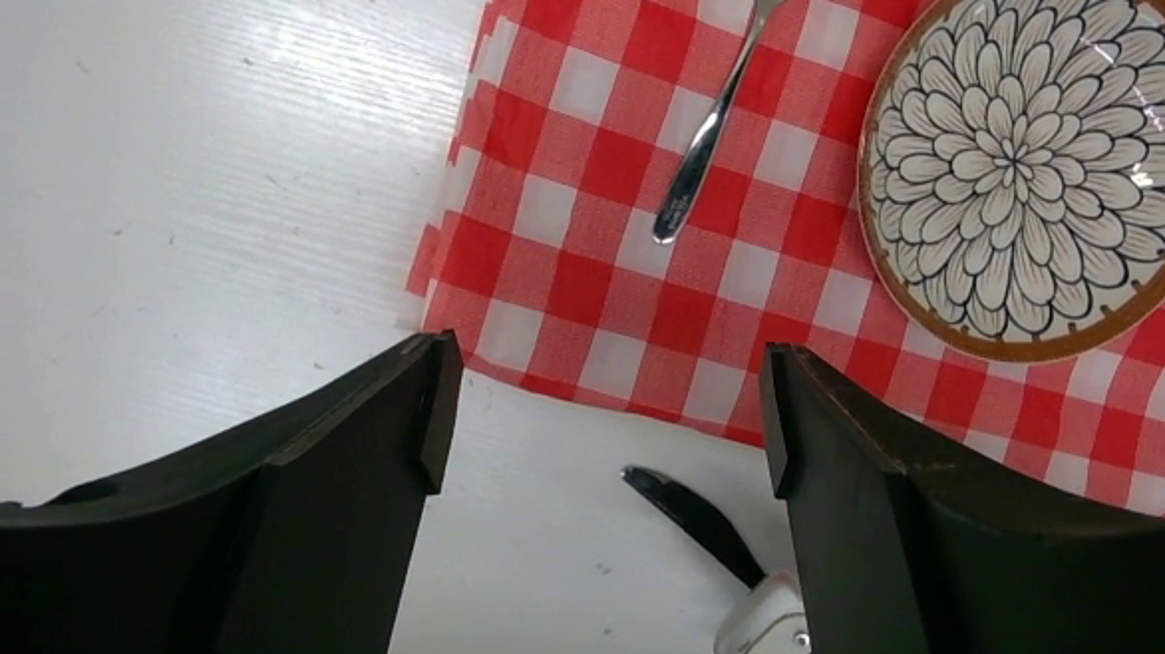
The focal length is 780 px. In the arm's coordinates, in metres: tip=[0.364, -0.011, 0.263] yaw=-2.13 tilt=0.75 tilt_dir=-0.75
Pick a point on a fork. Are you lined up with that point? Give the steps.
Fork: at (736, 64)
Where the gripper would land if it went straight down: (542, 229)
Error right in the picture ≈ 0.096 m
Error up in the picture ≈ 0.081 m
Picture right, in the arm's axes = (cos(yaw), sin(yaw)) = (cos(-2.13), sin(-2.13)) = (-0.531, -0.848)
Picture up, in the arm's axes = (-sin(yaw), cos(yaw)) = (0.848, -0.531)
Move = error right × picture right + error up × picture up = 0.096 × (-0.531, -0.848) + 0.081 × (0.848, -0.531) = (0.018, -0.124) m
New position = tip + move = (0.364, -0.011) + (0.018, -0.124) = (0.382, -0.135) m
Length of the move = √(0.018² + (-0.124)²) = 0.125 m
Lined up (within 0.02 m)? 0.125 ≥ 0.02, so no
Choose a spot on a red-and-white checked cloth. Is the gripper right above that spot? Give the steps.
Red-and-white checked cloth: at (577, 84)
Where the gripper would land if it went straight down: (542, 229)
Error right in the picture ≈ 0.018 m
Error up in the picture ≈ 0.070 m
Picture right, in the arm's axes = (cos(yaw), sin(yaw)) = (cos(-2.13), sin(-2.13)) = (-0.531, -0.848)
Picture up, in the arm's axes = (-sin(yaw), cos(yaw)) = (0.848, -0.531)
Move = error right × picture right + error up × picture up = 0.018 × (-0.531, -0.848) + 0.070 × (0.848, -0.531) = (0.050, -0.052) m
New position = tip + move = (0.364, -0.011) + (0.050, -0.052) = (0.414, -0.063) m
Length of the move = √(0.050² + (-0.052)²) = 0.072 m
Lined up (within 0.02 m)? 0.072 ≥ 0.02, so no
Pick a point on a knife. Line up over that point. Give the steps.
Knife: at (696, 517)
Where the gripper would land if it went straight down: (542, 229)
Error right in the picture ≈ 0.083 m
Error up in the picture ≈ -0.163 m
Picture right, in the arm's axes = (cos(yaw), sin(yaw)) = (cos(-2.13), sin(-2.13)) = (-0.531, -0.848)
Picture up, in the arm's axes = (-sin(yaw), cos(yaw)) = (0.848, -0.531)
Move = error right × picture right + error up × picture up = 0.083 × (-0.531, -0.848) + (-0.163) × (0.848, -0.531) = (-0.182, 0.016) m
New position = tip + move = (0.364, -0.011) + (-0.182, 0.016) = (0.182, 0.005) m
Length of the move = √((-0.182)² + 0.016²) = 0.183 m
Lined up to begin with (within 0.02 m)? 0.183 ≥ 0.02, so no
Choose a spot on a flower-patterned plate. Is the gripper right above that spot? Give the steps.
Flower-patterned plate: at (1044, 163)
Where the gripper would land if it went straight down: (542, 229)
Error right in the picture ≈ 0.269 m
Error up in the picture ≈ 0.032 m
Picture right, in the arm's axes = (cos(yaw), sin(yaw)) = (cos(-2.13), sin(-2.13)) = (-0.531, -0.848)
Picture up, in the arm's axes = (-sin(yaw), cos(yaw)) = (0.848, -0.531)
Move = error right × picture right + error up × picture up = 0.269 × (-0.531, -0.848) + 0.032 × (0.848, -0.531) = (-0.116, -0.245) m
New position = tip + move = (0.364, -0.011) + (-0.116, -0.245) = (0.248, -0.256) m
Length of the move = √((-0.116)² + (-0.245)²) = 0.271 m
Lined up (within 0.02 m)? 0.271 ≥ 0.02, so no
